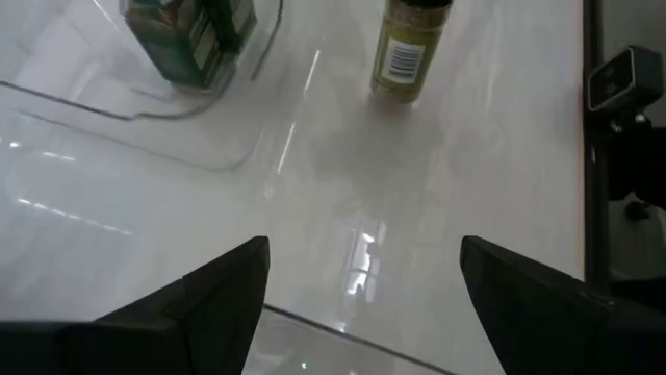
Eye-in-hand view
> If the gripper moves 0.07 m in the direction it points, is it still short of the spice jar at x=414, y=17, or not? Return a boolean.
True
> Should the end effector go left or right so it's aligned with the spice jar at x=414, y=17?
Right.
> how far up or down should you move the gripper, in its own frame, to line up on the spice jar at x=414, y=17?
Up: 0.087 m.
